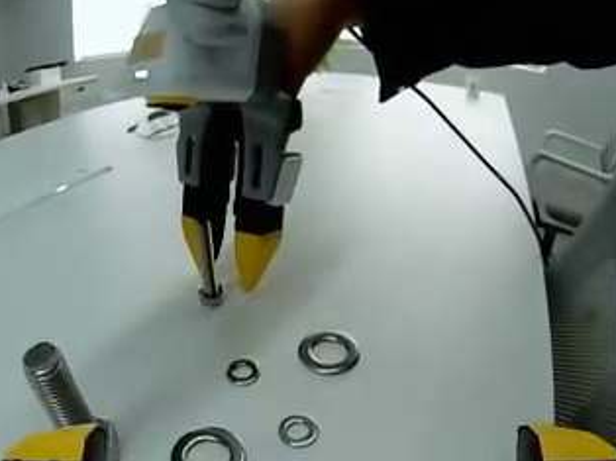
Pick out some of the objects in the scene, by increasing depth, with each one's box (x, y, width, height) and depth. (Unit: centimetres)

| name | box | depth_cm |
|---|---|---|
| silver metal washer | [279, 414, 39, 35] | 19.2 |
| silver metal washer | [226, 357, 33, 29] | 22.9 |
| silver metal washer | [298, 332, 63, 43] | 25.0 |

